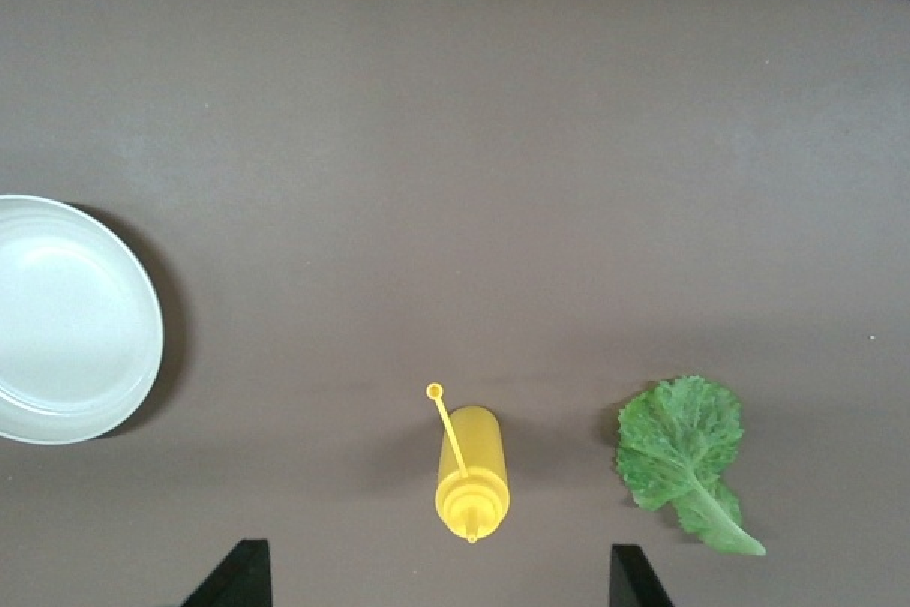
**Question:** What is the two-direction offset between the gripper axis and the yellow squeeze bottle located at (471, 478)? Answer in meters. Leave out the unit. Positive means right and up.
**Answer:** 0.005, -0.047

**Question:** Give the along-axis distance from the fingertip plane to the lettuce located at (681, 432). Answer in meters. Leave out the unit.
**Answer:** 0.323

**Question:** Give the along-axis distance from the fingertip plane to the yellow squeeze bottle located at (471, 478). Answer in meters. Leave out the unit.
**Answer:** 0.198

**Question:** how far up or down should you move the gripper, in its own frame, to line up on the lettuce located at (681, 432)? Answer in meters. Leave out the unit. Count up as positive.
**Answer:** -0.052

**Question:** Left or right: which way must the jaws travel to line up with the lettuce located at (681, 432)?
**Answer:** right

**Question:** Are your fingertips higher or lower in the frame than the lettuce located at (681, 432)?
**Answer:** lower

